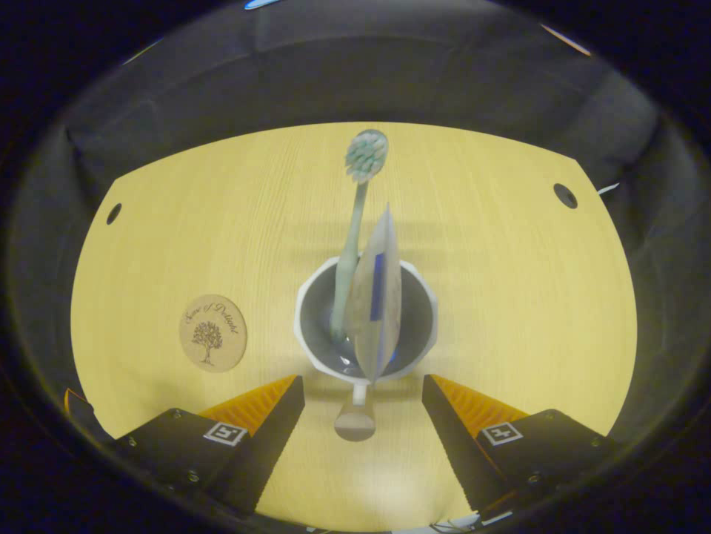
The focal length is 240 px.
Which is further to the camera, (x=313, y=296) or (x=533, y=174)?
(x=533, y=174)

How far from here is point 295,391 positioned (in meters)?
0.130

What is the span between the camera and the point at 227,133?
0.378 metres

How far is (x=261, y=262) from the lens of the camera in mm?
237

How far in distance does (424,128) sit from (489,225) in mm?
214

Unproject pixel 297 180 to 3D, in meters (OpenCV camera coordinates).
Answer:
(-0.074, -0.123, 0.276)

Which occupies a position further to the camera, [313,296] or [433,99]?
[433,99]

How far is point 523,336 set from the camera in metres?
0.192

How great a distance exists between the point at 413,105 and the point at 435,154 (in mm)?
159

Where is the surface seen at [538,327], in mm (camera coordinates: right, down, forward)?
(197, 73, 193)

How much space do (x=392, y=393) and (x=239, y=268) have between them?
0.686ft

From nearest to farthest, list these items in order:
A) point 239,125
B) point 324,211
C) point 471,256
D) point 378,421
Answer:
point 378,421, point 471,256, point 324,211, point 239,125

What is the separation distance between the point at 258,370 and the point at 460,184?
32.9cm

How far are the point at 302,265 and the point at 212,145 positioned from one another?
350mm

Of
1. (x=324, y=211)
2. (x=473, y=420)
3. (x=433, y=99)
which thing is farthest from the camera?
(x=433, y=99)

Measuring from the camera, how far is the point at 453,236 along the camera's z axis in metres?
0.236

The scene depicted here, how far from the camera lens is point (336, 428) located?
0.312 feet

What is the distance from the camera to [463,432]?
71mm

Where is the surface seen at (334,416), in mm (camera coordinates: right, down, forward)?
(-21, 155, 179)

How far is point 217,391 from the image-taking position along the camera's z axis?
0.612 ft

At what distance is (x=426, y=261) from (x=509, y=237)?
114 mm

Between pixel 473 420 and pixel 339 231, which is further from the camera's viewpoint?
pixel 339 231

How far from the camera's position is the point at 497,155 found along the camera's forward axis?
286 millimetres
